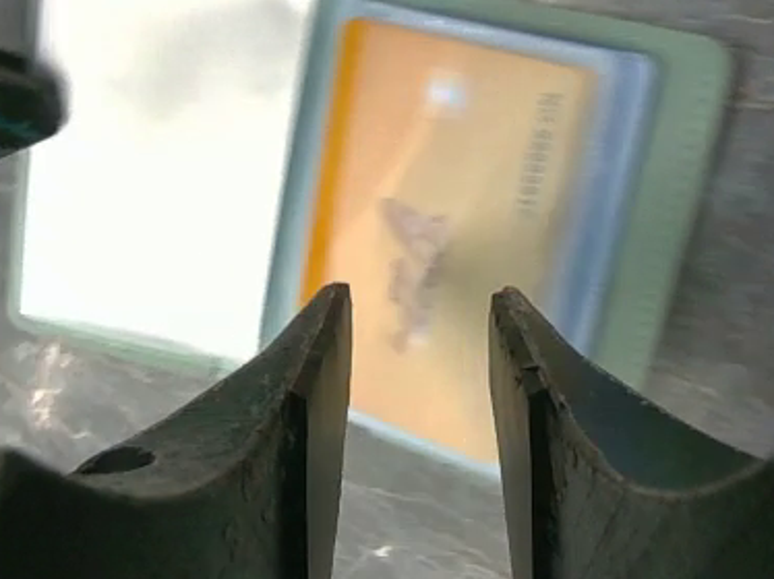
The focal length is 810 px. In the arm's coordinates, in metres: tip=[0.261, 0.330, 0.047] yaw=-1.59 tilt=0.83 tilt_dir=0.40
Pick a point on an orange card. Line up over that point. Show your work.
Orange card: at (464, 154)
Where the gripper would land: (456, 281)
Offset right in the image ≈ 0.002 m
Offset up in the image ≈ 0.027 m
Image right, in the arm's axes = (cos(yaw), sin(yaw)) = (cos(-1.59), sin(-1.59)) = (-0.019, -1.000)
Image up, in the arm's axes = (-sin(yaw), cos(yaw)) = (1.000, -0.019)
Move = offset right * image right + offset up * image up = 0.002 * (-0.019, -1.000) + 0.027 * (1.000, -0.019) = (0.027, -0.003) m
New position = tip + move = (0.261, 0.330) + (0.027, -0.003) = (0.288, 0.327) m
Length of the move = sqrt(0.027^2 + (-0.003)^2) = 0.027 m
Already lined up (within 0.02 m)? 0.027 >= 0.02, so no
